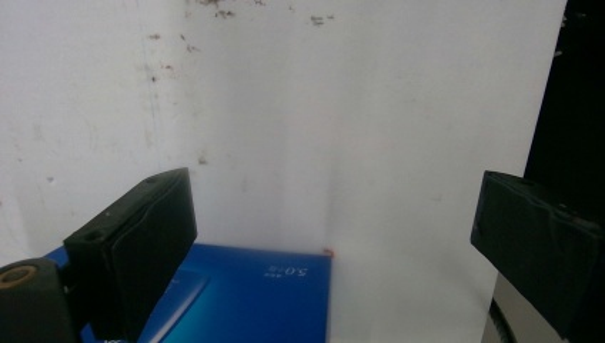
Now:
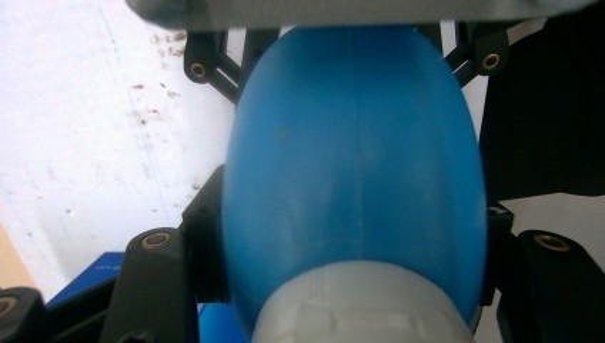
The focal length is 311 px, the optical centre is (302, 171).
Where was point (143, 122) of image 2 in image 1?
[153, 79]
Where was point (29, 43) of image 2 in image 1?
out of view
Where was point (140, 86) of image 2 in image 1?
[157, 36]
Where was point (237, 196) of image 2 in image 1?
moved
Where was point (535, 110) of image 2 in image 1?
[580, 126]
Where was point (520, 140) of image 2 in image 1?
[561, 157]
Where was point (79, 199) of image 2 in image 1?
[65, 165]
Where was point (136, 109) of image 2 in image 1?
[148, 63]
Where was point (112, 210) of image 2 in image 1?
[100, 182]
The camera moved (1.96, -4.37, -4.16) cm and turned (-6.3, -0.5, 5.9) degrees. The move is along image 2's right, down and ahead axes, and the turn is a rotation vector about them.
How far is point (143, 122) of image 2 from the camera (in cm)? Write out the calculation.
Same point in image 1: (153, 79)
Lens distortion: small
With the camera's turn undone = (153, 79) rotated by (6.3, 0.5, -5.9) degrees = (140, 57)
Disparity in y = 57 - 122 = -65 px
Pixels from centre = 57 - 171 = -114 px
Depth = (focal length × move down - pixels from centre × move ahead) / disparity = (311 × (-4.37) - (-114) × (-4.16)) / (-65) = (-1359.07 - 474.24) / (-65) = -1833.31 / (-65) = 28.2 cm
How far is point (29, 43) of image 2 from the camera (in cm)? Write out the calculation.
Same point in image 1: out of view, so can't triangulate
Depth by eye ≈ 26.2 cm
